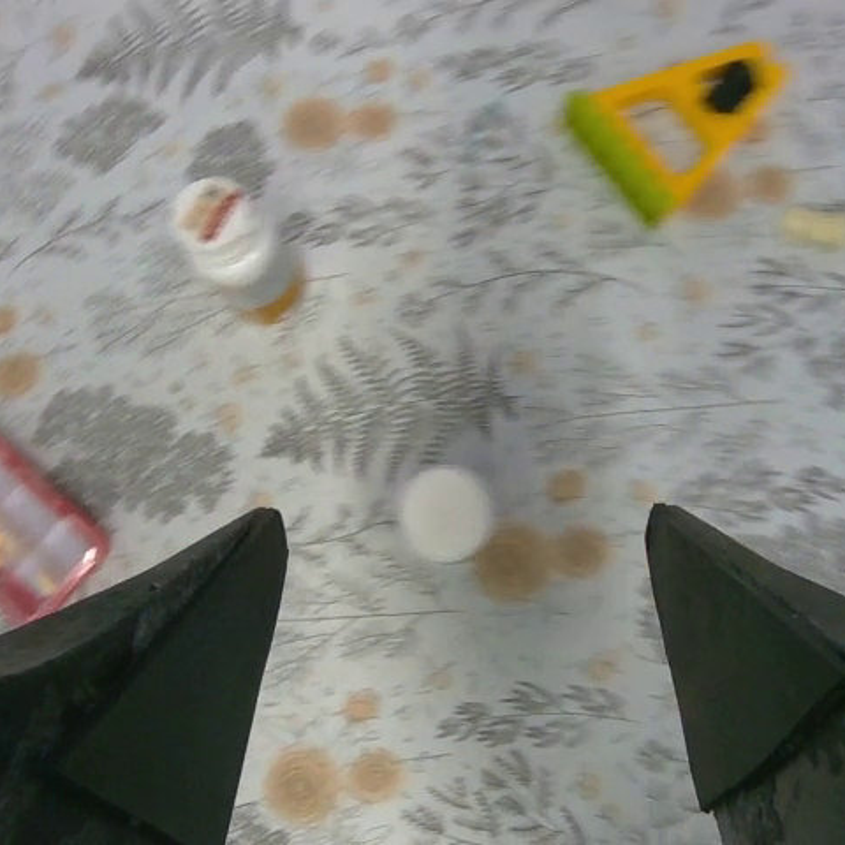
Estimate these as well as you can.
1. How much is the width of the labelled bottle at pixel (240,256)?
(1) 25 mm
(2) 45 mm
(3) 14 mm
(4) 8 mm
(2)
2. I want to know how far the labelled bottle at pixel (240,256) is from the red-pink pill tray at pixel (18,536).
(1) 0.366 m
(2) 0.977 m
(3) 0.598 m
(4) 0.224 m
(4)
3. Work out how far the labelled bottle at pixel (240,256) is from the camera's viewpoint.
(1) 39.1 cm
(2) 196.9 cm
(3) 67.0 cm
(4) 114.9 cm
(1)
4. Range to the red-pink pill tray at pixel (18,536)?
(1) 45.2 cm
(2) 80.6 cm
(1)
